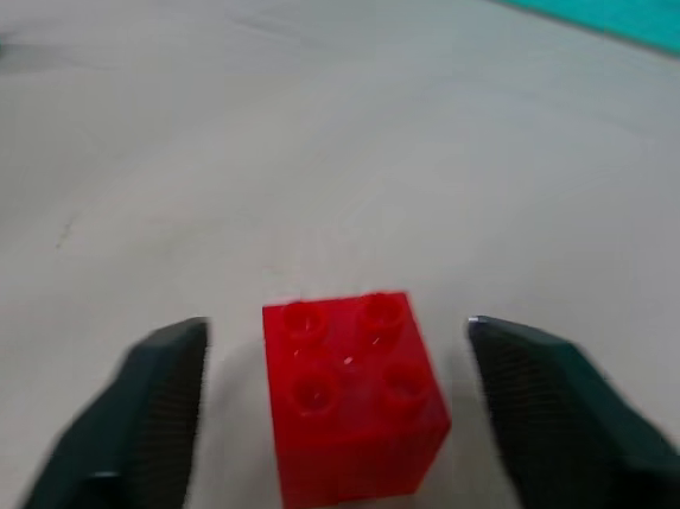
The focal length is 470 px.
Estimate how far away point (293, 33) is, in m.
0.274
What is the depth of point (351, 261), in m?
0.155
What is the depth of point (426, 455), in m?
0.090
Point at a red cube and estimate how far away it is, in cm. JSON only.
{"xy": [355, 395], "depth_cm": 8.3}
